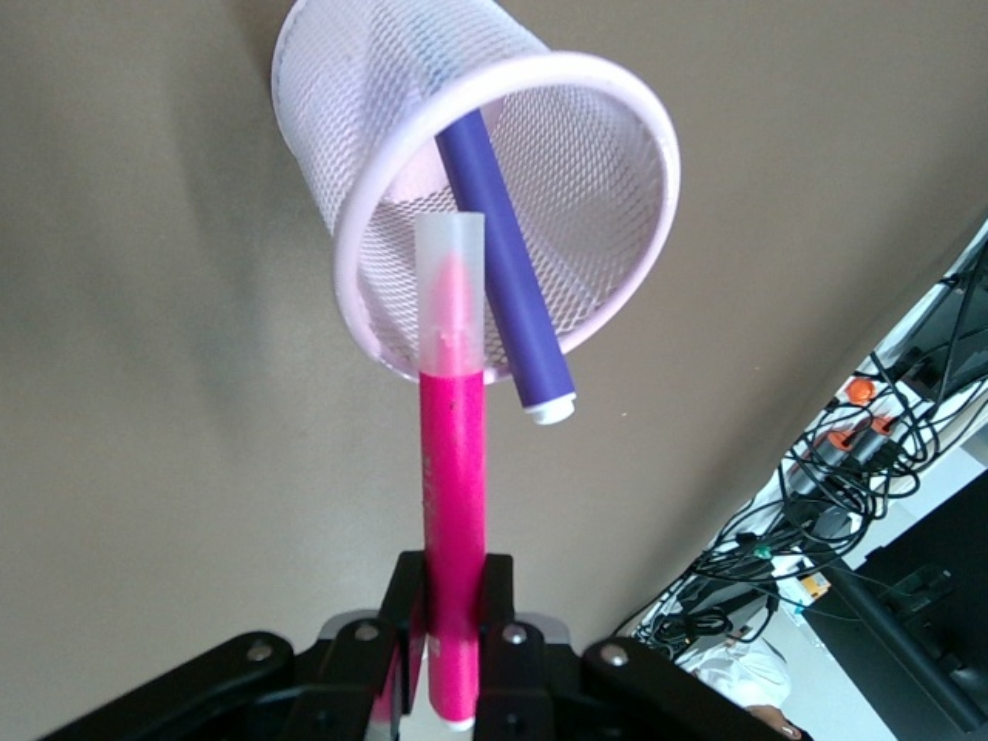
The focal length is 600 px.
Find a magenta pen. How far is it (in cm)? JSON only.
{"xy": [448, 238], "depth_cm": 12.2}
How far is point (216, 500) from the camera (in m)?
0.31
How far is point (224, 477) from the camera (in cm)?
30.2
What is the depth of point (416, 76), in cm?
12.6
